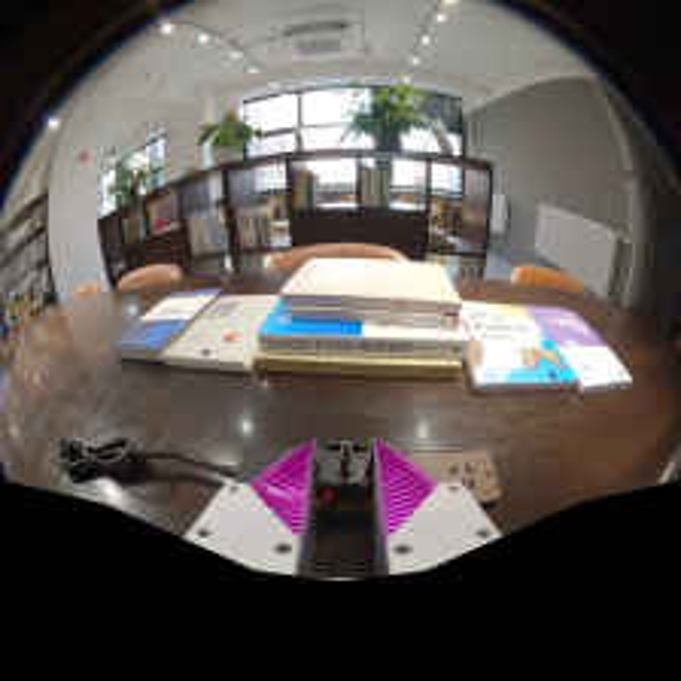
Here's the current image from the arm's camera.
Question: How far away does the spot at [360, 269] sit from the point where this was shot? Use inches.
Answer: Approximately 16.3 inches.

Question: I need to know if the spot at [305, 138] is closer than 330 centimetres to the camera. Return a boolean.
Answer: false

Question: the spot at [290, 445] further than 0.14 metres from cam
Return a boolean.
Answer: true

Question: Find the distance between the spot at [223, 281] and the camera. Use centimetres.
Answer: Roughly 68.1 centimetres from the viewpoint.

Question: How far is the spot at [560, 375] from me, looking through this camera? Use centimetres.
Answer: 28.9 centimetres from the camera.

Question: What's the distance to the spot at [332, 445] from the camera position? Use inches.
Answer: It's about 7.3 inches away.

